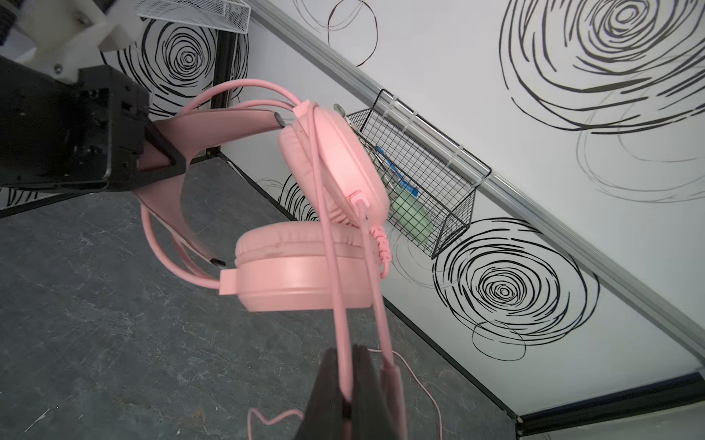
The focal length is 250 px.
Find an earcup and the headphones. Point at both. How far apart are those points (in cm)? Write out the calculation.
Earcup: at (280, 252), depth: about 14.5 cm
Headphones: at (307, 264), depth: about 14.2 cm
Difference across the image: about 1.7 cm
Depth difference = 14.5 - 14.2 = 0.3 cm
Straight-line distance = sqrt(difference across the image^2 + depth difference^2) = sqrt(1.7^2 + 0.3^2) = 1.7 cm
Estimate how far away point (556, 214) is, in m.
0.467
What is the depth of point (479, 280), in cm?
59.9
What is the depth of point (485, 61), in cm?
43.1
